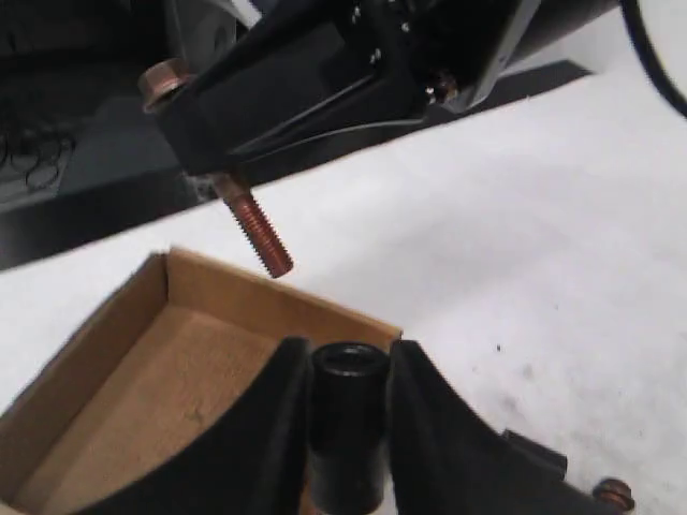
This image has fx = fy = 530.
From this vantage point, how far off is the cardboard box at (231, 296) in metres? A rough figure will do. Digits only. 0.32
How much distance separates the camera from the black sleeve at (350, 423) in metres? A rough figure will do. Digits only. 0.10
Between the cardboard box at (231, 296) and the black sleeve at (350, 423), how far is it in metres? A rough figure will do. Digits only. 0.22
